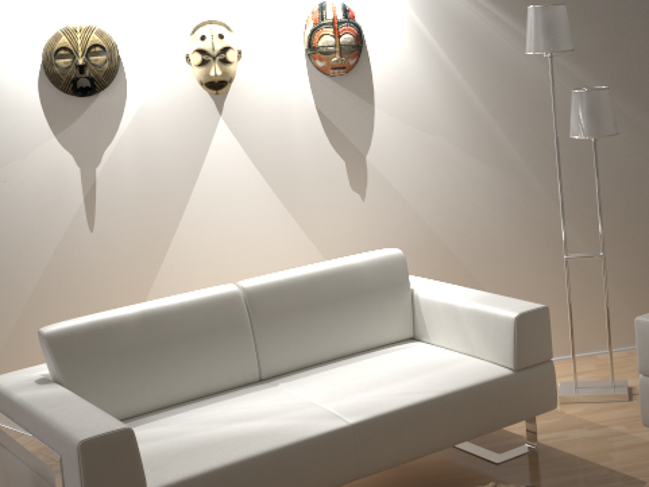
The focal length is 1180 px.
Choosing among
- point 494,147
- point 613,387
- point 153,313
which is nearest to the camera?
point 153,313

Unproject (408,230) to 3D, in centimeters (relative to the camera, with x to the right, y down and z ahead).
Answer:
(38, -6, 540)

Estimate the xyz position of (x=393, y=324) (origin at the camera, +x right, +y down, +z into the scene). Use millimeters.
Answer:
(273, 312, 4709)

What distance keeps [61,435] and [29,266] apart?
182 centimetres

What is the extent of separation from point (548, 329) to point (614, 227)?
1363mm

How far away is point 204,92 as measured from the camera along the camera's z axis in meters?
5.19

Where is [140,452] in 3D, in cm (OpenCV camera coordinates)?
(-56, 63, 384)

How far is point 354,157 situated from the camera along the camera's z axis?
532cm

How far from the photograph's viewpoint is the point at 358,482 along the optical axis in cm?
445

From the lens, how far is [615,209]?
5498mm

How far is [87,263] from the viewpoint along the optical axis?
5270mm

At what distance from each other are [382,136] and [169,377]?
162 cm

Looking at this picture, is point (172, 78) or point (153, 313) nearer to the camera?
point (153, 313)

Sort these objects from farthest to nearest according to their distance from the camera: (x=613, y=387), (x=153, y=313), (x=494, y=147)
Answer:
(x=494, y=147)
(x=613, y=387)
(x=153, y=313)

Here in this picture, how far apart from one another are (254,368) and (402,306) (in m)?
0.68

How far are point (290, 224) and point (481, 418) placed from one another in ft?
4.93

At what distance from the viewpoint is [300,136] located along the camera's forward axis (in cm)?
527

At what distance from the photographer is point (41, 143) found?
516 centimetres

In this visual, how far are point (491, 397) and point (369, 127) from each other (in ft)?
5.13

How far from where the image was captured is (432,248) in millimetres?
5431

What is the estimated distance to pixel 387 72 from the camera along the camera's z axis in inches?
207

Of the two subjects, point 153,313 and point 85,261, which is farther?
point 85,261
